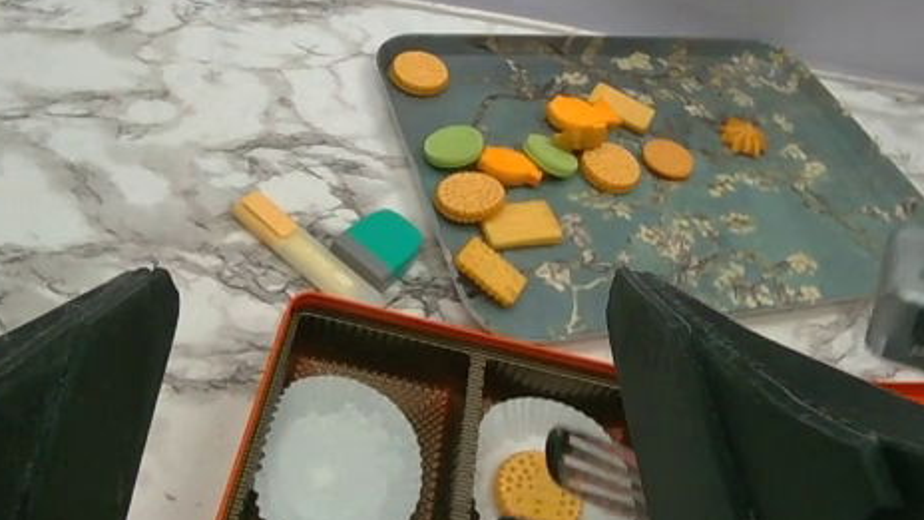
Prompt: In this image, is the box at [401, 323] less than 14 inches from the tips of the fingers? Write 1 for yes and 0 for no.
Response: 1

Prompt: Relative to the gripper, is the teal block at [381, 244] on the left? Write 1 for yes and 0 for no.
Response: 1

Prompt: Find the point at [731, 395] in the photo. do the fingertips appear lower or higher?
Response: In the photo, the fingertips appear higher than the point at [731, 395].

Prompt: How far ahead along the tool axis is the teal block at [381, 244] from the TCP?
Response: 8.5 inches ahead.

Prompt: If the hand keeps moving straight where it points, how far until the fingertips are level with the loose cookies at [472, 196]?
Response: 10.5 inches along the approach axis.

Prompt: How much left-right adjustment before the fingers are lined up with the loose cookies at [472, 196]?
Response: 1.6 inches right or so.

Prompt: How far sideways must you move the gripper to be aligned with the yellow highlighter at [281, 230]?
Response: Just about 3.3 inches left.

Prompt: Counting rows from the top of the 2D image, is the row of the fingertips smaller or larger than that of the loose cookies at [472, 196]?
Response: The row number is larger for the fingertips.

